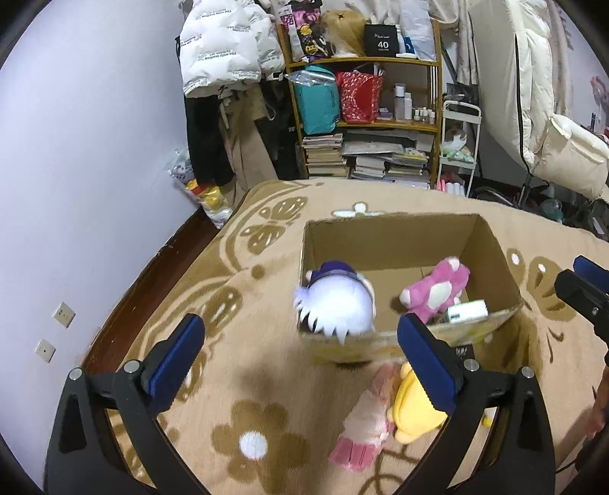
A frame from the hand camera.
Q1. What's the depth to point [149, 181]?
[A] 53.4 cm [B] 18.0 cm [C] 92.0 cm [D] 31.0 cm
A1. [C]

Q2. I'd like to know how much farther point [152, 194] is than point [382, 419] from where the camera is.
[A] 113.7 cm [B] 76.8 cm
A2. [B]

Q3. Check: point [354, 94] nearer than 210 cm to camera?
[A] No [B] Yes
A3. [B]

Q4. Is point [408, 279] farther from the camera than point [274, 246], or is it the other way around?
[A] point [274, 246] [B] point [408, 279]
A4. [A]

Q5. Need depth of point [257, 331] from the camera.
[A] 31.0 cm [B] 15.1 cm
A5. [A]

